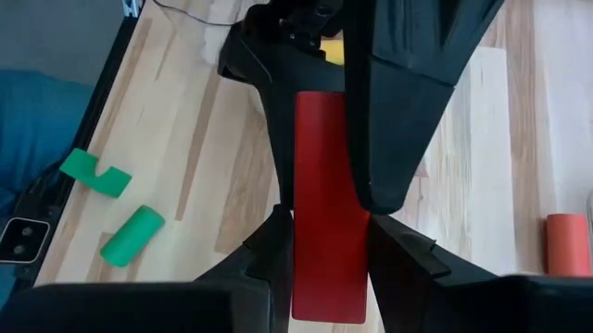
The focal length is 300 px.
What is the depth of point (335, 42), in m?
0.353
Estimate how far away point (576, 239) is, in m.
0.279
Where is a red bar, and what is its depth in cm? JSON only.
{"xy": [330, 214], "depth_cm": 9.7}
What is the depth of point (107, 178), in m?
0.323
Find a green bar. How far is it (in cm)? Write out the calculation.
Position in the image: (141, 227)
Endpoints: (121, 227), (143, 247)
Apparent span = √((143 - 121)² + (247 - 227)²) = 30 px
Real span ≈ 2.9 cm
Depth = focal length · real span / apparent span = 300 · 2.9 / 30 = 29.0 cm
